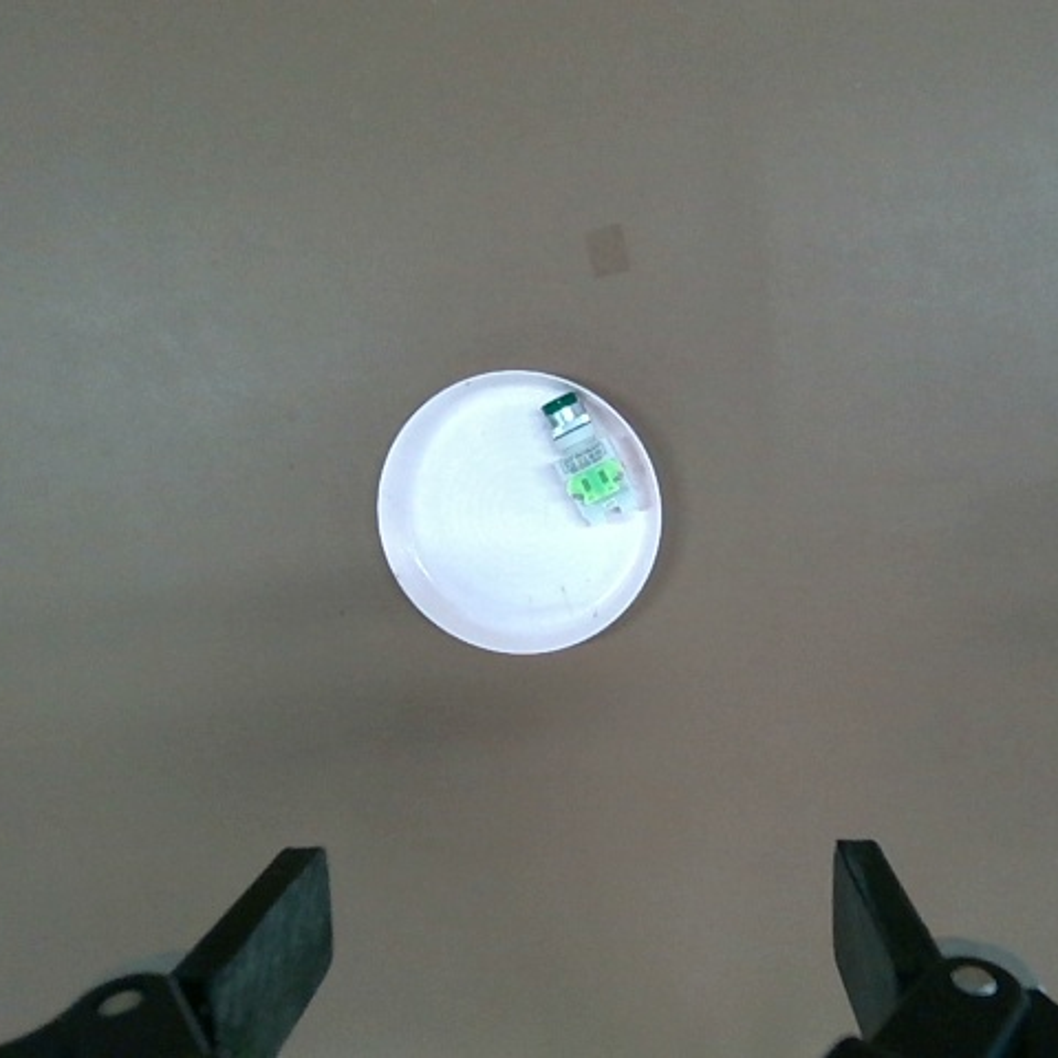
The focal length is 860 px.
Input: Would the gripper need to open wider for the green-and-white component than for the white plate located at [494, 552]?
Output: no
Input: Would a positive result for the width of the white plate located at [494, 552] minus the width of the green-and-white component indicate a calculation mistake?
Output: no
